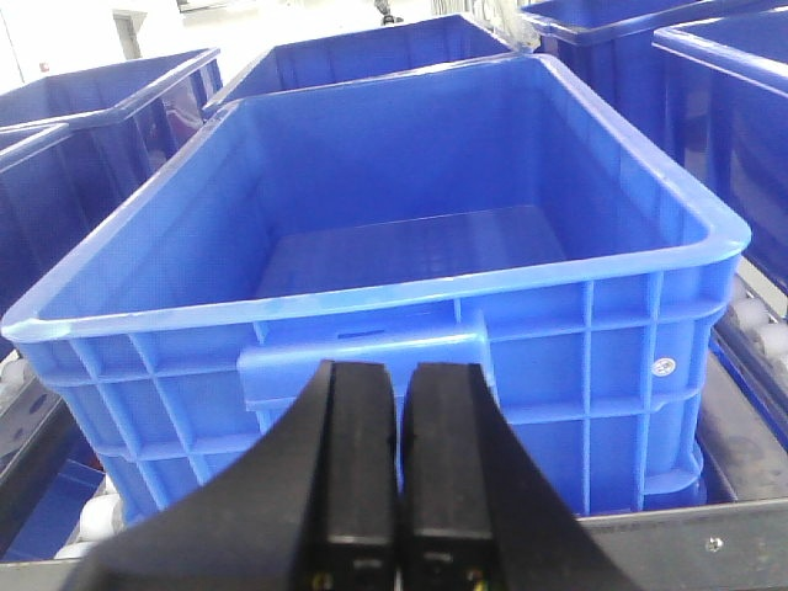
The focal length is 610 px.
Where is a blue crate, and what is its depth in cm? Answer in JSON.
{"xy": [425, 218], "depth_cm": 65.8}
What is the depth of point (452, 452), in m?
0.089
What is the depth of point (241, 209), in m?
0.567
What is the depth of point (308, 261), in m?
0.615
